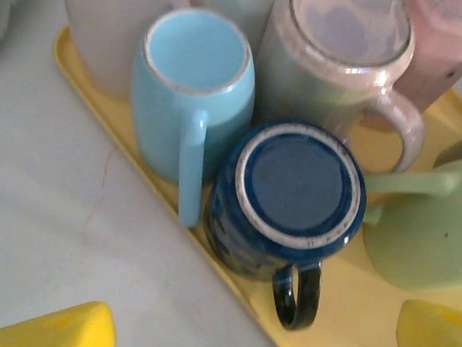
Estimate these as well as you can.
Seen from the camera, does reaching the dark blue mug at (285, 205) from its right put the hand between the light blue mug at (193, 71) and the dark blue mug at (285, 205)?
no

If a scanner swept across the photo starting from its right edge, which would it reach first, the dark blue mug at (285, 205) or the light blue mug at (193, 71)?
the dark blue mug

